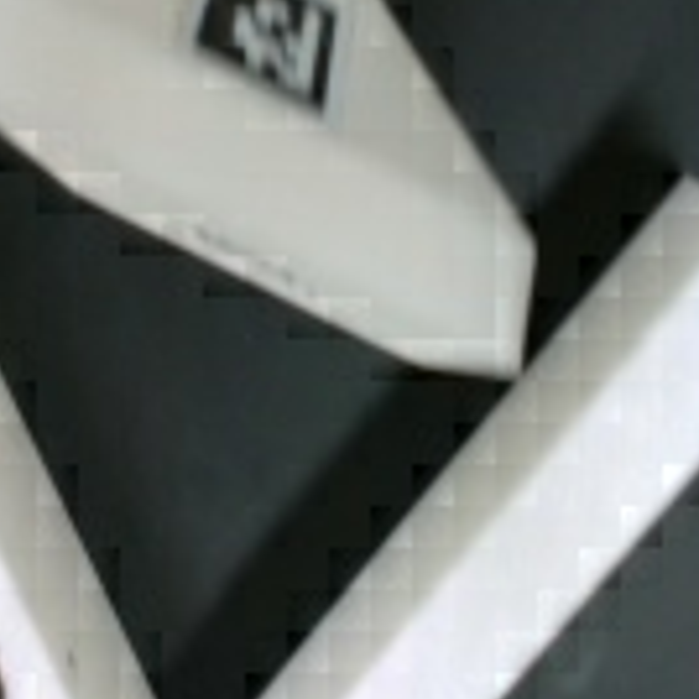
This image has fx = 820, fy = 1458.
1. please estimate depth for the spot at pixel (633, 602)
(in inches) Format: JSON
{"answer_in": 8.7}
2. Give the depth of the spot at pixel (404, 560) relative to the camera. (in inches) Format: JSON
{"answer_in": 7.9}
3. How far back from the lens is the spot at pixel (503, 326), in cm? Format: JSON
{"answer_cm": 12.1}
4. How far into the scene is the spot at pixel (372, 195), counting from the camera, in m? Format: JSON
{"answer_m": 0.119}
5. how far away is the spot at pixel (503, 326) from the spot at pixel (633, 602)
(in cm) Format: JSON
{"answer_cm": 11.9}
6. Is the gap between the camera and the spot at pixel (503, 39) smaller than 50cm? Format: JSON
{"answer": true}
